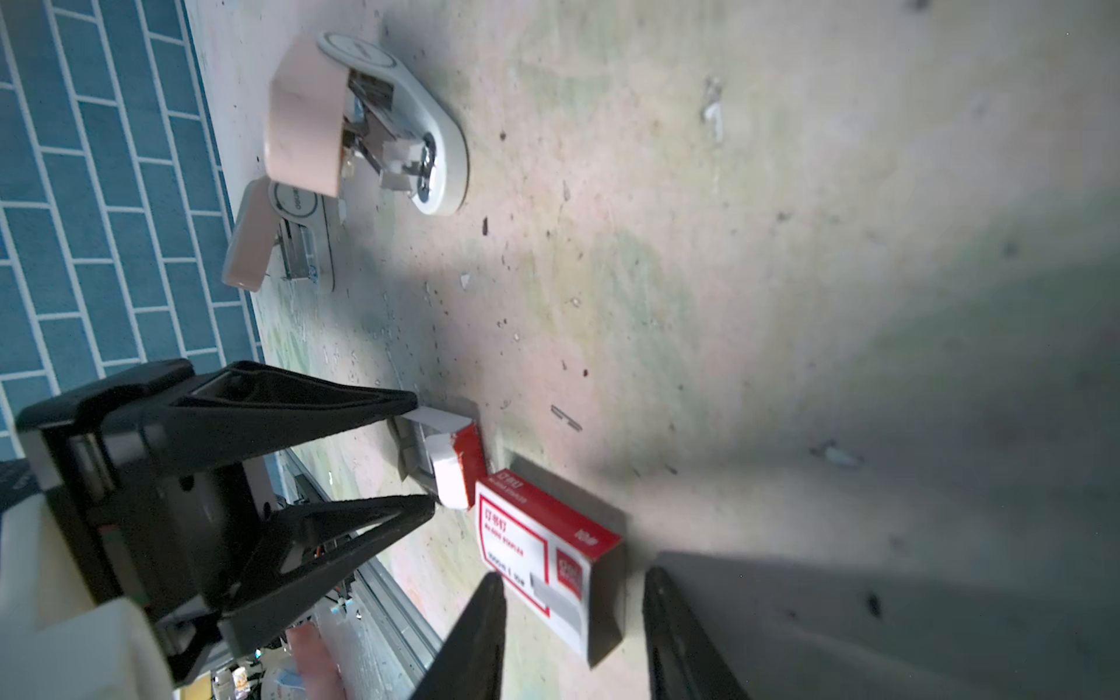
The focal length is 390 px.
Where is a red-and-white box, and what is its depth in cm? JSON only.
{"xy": [557, 557], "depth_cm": 9.8}
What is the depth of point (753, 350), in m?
0.07
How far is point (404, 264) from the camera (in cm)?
16.7
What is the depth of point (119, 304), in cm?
53.4
